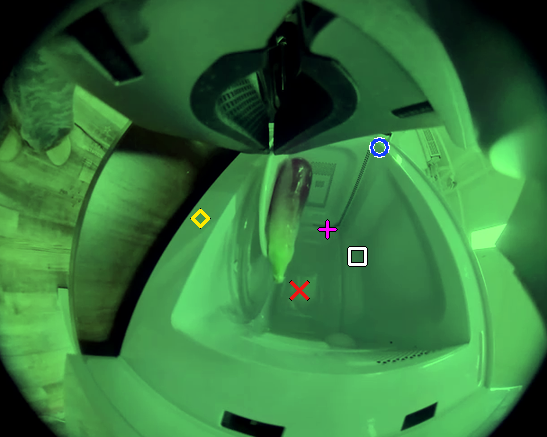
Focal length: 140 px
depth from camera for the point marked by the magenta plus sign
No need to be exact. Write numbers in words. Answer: fifteen inches
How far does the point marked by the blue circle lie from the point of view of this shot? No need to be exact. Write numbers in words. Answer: seven inches
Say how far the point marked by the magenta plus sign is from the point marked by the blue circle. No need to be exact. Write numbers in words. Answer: ten inches
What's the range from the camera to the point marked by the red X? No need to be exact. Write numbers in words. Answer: eleven inches
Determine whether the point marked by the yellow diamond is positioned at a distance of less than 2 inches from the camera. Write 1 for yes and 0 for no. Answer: 0
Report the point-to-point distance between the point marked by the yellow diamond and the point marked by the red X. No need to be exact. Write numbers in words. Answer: eleven inches
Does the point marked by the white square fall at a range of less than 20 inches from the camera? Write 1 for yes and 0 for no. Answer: 1
